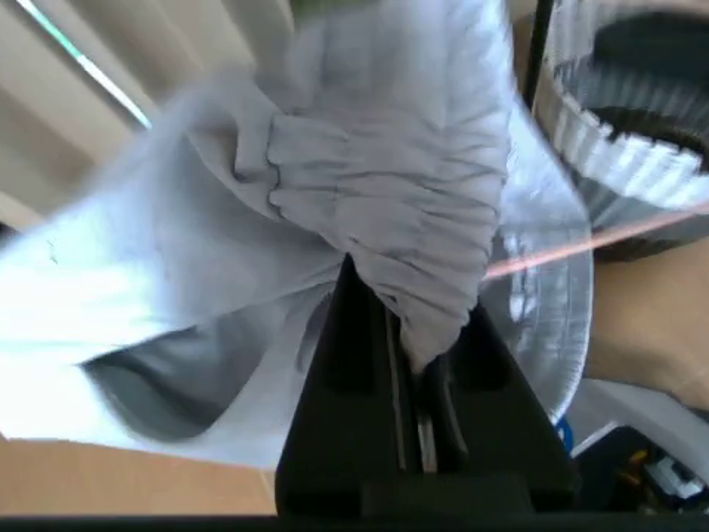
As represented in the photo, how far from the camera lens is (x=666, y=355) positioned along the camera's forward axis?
107.7cm

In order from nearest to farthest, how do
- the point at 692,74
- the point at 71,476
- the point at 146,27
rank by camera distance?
the point at 146,27, the point at 692,74, the point at 71,476

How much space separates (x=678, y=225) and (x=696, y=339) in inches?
12.61

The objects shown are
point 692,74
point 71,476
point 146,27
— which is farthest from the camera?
point 71,476

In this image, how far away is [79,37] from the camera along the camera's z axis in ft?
2.103

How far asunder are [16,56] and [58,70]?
0.048 metres

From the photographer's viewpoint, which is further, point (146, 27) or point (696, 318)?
point (696, 318)

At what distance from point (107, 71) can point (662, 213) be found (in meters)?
0.960

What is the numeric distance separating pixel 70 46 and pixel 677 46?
3.369 feet

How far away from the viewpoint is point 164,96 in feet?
2.547

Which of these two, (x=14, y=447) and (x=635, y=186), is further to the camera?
(x=14, y=447)

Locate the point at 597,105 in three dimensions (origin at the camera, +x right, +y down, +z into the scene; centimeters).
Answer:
(51.7, -34.2, 102.2)

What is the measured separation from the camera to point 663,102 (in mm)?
974

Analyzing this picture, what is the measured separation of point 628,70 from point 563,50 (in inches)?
5.40

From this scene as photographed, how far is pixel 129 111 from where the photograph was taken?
76.8cm

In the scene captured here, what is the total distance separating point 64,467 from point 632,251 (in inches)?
58.48

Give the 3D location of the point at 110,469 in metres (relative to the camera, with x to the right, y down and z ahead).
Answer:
(-0.621, 0.516, 1.222)

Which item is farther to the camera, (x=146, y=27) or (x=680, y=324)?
(x=680, y=324)

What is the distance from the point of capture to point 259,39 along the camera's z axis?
0.800 m

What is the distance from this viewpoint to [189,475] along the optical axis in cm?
118.5

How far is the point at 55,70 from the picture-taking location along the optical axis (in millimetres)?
662

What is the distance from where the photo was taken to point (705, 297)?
42.93 inches

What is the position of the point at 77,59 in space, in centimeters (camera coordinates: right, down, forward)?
(-38.1, -28.3, 66.4)
